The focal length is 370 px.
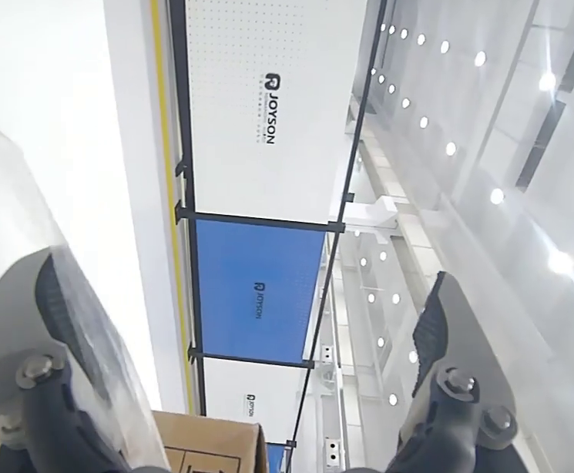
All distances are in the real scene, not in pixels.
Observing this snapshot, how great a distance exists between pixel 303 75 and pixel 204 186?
94.2 centimetres

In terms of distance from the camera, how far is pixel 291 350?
10.865 ft

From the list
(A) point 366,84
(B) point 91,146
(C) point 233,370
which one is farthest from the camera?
(C) point 233,370

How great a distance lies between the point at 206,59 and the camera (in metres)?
2.101

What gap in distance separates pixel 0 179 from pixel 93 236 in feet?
0.387

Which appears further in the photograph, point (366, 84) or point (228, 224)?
point (228, 224)

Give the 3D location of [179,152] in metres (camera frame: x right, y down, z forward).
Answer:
(-0.733, -0.578, 2.491)

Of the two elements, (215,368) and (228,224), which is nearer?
(228,224)

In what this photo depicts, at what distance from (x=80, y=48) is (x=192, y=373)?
142.98 inches

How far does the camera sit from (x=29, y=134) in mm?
218

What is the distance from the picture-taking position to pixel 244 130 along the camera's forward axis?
2.300 m

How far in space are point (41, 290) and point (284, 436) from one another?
4.518 meters

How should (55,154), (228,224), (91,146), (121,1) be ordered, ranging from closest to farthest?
(55,154), (91,146), (121,1), (228,224)

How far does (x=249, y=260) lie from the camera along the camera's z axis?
2798 millimetres

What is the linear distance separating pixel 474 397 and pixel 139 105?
202.3 centimetres

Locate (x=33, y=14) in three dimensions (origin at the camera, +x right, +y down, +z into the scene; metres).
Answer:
(-0.154, -0.136, 0.212)

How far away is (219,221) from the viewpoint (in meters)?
2.638

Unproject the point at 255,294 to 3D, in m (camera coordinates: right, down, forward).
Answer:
(-0.251, 0.474, 2.973)

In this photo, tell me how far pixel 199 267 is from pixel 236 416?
6.593ft

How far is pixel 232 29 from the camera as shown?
201.7cm

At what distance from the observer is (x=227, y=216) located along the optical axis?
8.581ft

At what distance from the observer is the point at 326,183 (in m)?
2.450

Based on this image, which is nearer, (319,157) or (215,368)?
(319,157)
